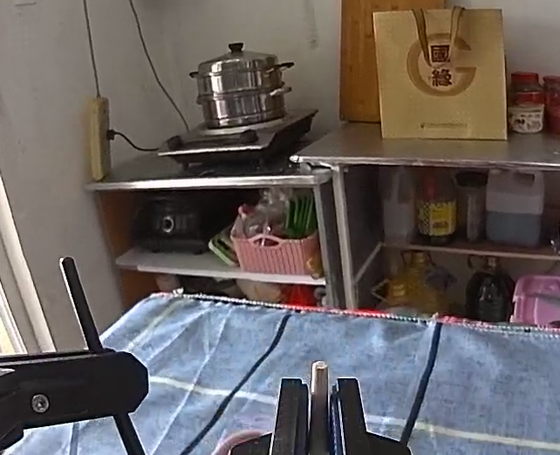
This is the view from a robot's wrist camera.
**Checking: how far is the spot at pixel (364,431) from my camera right now (meters)?**
0.10 m

**Check: the spot at pixel (290,113) nearer than 0.7 m to camera? Write 1 for yes and 0 for no.**
0

**Distance of the spot at pixel (200,34) from the lens (meters)?**
1.70 m

**How far from the camera would you say the spot at pixel (363,370) is (meters)?**
0.47 m

**Which of the spot at pixel (186,34) and the spot at pixel (542,257) is the camera farther from?**
The spot at pixel (186,34)

